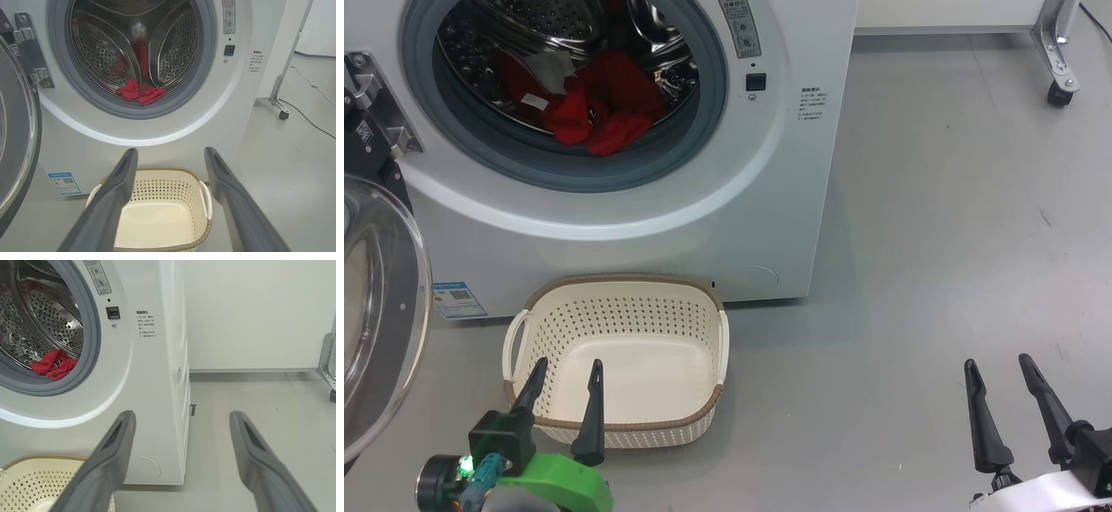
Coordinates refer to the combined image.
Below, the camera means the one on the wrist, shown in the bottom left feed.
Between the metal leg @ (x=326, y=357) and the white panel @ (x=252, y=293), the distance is 40.4 centimeters.
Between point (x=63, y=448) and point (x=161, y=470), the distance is 23.8 centimeters.
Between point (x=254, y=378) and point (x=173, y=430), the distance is 72.3 centimeters.
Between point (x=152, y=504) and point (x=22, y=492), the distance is 31.7 centimeters.
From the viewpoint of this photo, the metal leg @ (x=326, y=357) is 95.5 centimeters away.
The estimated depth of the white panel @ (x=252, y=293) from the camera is 88.2 centimeters.
